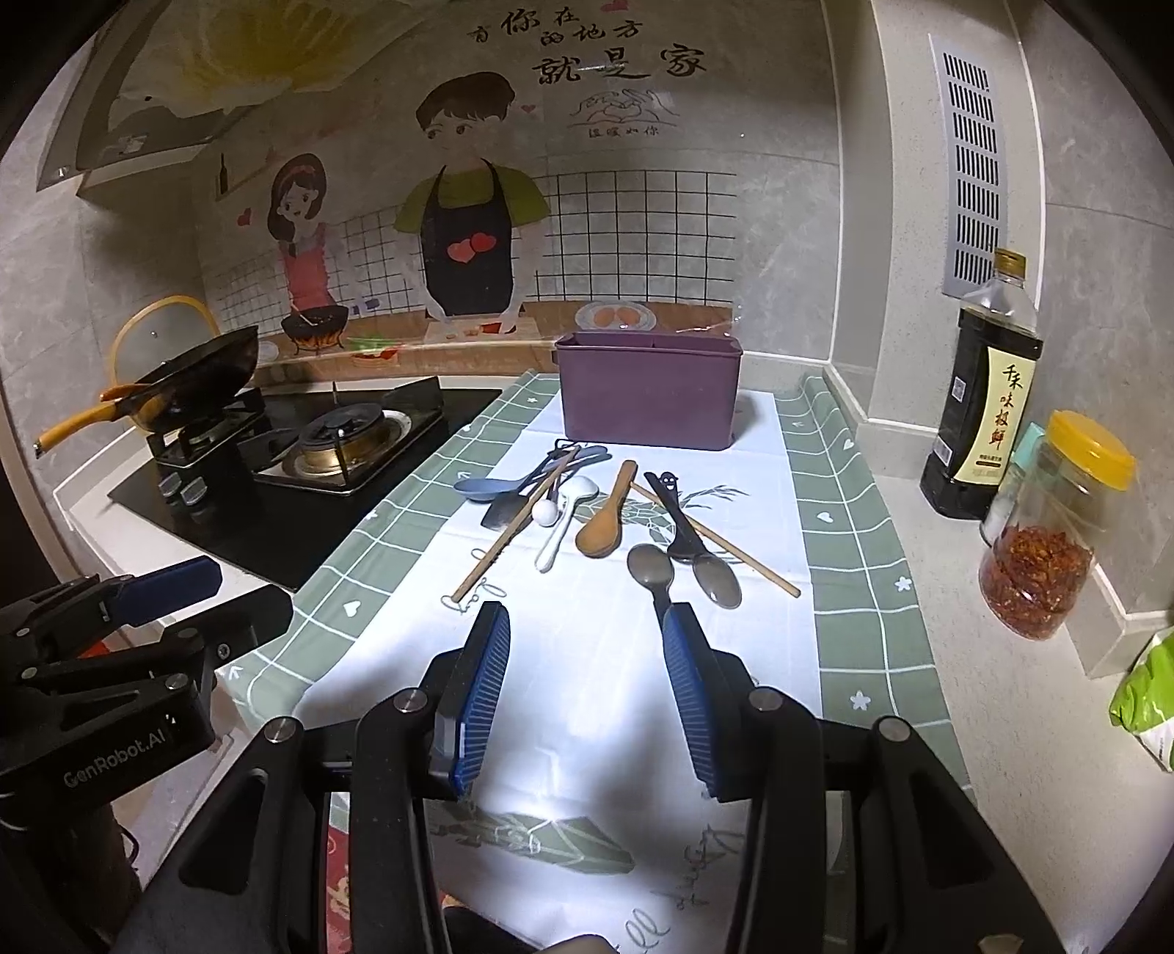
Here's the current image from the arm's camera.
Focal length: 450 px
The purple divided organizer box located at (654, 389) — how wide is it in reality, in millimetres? 180
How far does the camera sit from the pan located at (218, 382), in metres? 0.566
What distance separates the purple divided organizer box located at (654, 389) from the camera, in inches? 17.3
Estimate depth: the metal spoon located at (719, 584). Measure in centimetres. 30.2
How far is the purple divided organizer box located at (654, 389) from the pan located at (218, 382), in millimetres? 715
